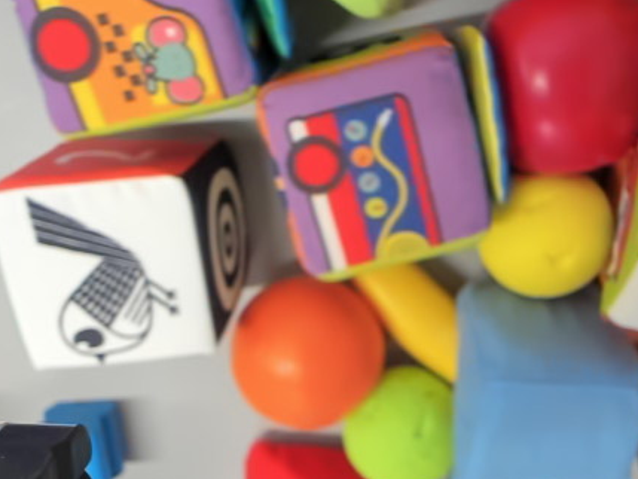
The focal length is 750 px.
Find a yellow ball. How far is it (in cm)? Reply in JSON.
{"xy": [546, 244], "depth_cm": 32.1}
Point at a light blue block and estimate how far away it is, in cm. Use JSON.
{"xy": [553, 397], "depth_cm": 30.9}
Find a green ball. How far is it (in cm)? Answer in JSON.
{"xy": [397, 435], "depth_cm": 35.4}
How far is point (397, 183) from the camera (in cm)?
28.9
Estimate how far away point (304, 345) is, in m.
0.330
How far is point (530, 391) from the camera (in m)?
0.307
